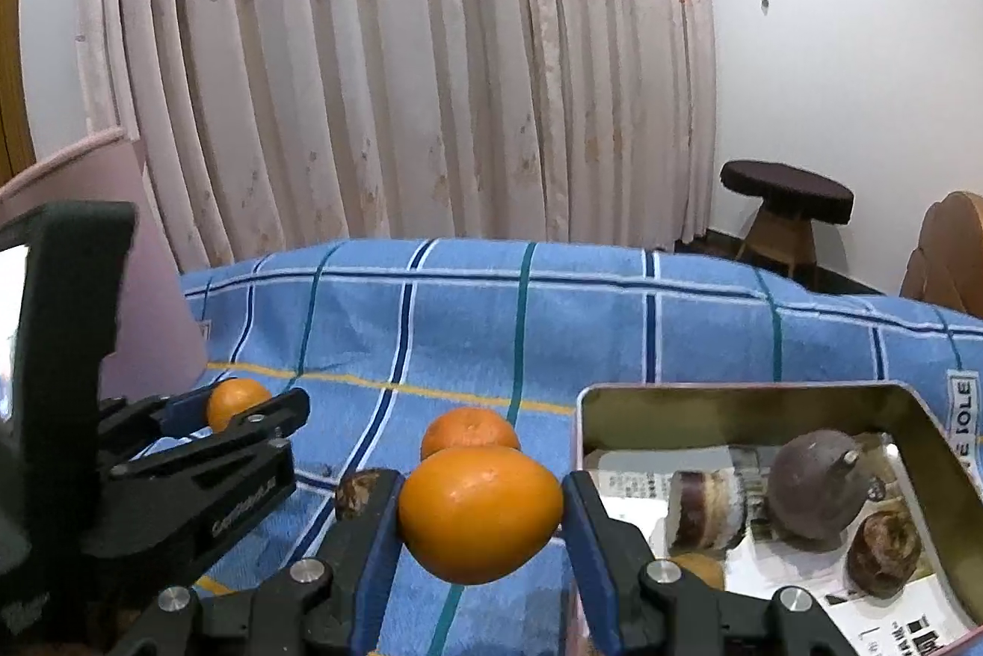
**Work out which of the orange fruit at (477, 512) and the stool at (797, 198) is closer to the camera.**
The orange fruit

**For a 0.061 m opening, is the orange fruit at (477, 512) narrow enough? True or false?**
True

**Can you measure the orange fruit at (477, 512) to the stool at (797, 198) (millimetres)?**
Approximately 1895 mm

